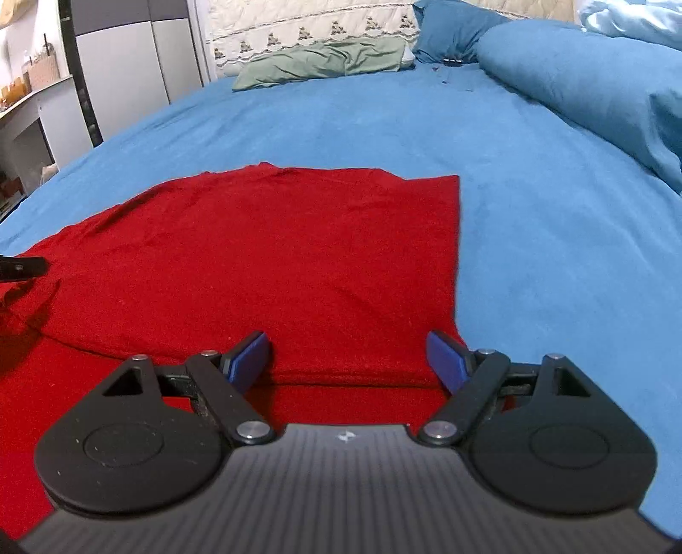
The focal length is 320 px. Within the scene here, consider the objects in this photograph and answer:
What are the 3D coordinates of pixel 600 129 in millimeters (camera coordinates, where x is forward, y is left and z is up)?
(285, -334, 189)

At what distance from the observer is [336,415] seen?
0.114 m

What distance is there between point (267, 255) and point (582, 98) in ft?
1.491

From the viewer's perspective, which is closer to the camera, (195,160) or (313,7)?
(195,160)

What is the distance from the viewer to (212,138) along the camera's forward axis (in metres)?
0.459

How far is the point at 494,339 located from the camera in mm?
132

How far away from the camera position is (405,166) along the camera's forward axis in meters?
0.278

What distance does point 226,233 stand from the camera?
7.98 inches

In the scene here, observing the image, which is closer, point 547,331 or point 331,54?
point 547,331

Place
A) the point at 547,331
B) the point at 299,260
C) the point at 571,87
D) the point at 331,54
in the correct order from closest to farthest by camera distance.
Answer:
1. the point at 547,331
2. the point at 299,260
3. the point at 571,87
4. the point at 331,54

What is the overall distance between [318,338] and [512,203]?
6.92 inches

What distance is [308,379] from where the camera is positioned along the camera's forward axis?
0.406 ft

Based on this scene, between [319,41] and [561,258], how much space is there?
1.368 meters

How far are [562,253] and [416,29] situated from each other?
130.5 centimetres

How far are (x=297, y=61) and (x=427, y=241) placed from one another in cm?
98.1

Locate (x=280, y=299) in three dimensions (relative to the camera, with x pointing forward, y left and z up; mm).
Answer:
(152, 32, -13)

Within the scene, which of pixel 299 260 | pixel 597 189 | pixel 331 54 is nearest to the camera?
pixel 299 260

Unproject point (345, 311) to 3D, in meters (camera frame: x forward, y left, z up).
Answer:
(0.143, 0.001, -0.017)

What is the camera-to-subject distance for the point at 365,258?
0.167m

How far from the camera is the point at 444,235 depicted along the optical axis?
176 millimetres

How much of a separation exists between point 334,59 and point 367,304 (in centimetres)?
98.7

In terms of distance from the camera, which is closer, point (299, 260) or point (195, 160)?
point (299, 260)

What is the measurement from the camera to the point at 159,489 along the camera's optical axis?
3.8 cm
